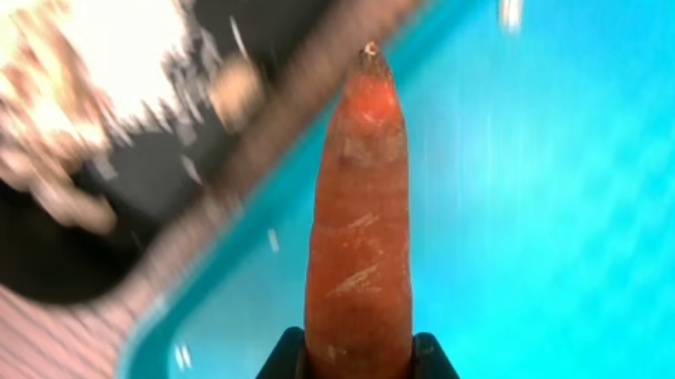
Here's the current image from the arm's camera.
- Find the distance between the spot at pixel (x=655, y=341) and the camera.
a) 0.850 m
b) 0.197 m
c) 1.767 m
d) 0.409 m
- b
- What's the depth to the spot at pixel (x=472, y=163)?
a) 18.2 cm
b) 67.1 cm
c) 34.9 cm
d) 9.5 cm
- a
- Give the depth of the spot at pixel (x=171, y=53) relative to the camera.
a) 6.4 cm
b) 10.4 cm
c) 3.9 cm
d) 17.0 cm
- d
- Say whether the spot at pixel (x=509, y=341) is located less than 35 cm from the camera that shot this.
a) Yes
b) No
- a
